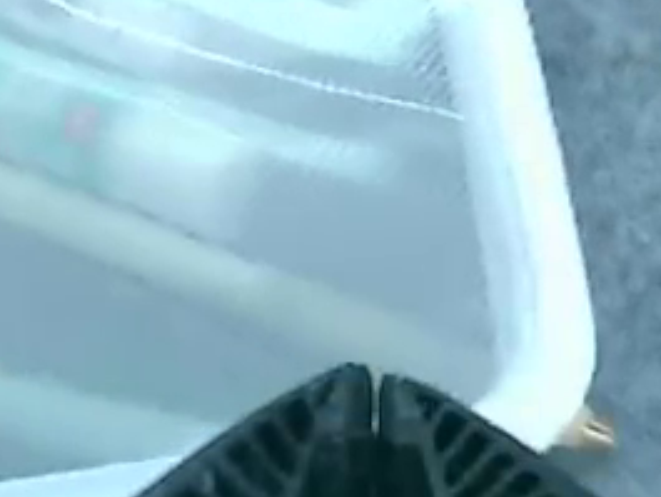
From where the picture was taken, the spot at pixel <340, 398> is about 4.8 in away.
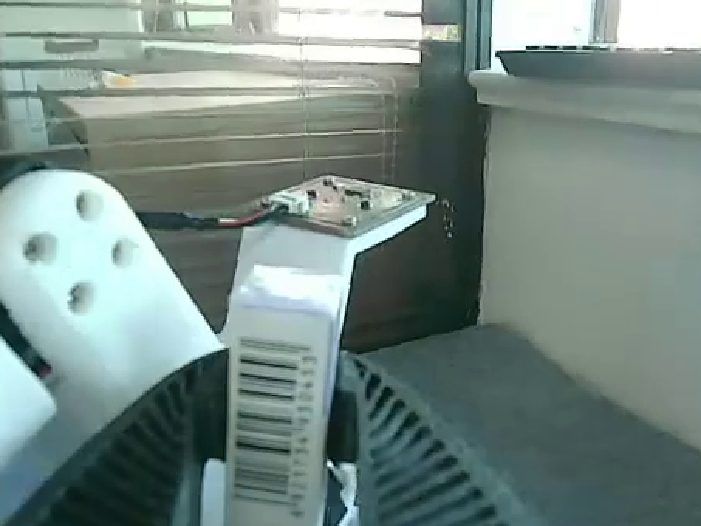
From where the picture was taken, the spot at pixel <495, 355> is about 27.7 in away.
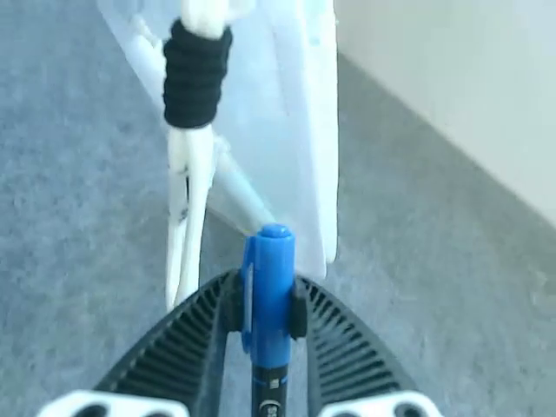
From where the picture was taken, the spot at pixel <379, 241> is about 13.1 in away.
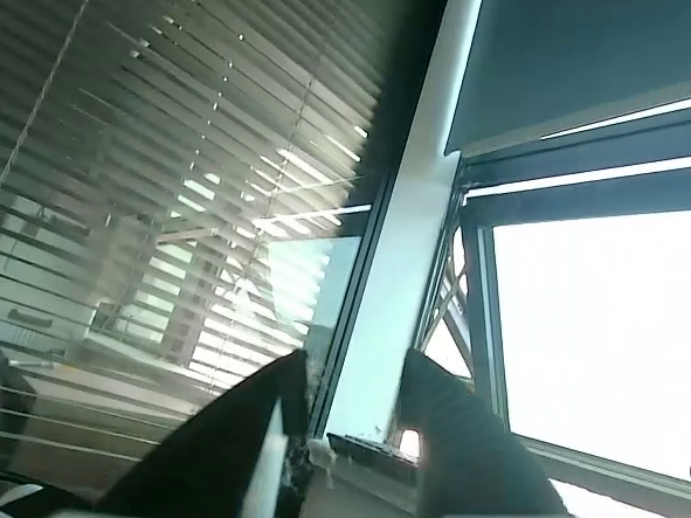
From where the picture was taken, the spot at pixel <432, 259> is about 39.4 in away.
